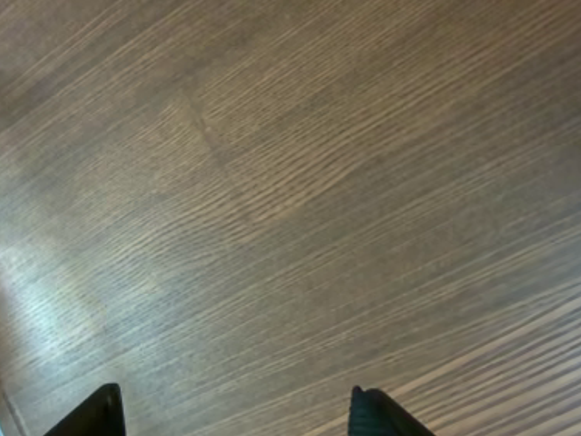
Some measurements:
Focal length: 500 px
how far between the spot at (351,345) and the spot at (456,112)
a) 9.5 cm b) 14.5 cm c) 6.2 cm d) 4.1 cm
b
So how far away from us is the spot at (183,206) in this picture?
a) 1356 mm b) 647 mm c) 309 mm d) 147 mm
c
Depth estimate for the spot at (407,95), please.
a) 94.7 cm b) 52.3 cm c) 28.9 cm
c
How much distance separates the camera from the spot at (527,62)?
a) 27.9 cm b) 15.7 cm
a
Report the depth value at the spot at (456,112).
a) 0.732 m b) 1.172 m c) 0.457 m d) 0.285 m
d
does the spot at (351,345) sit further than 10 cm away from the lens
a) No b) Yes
b
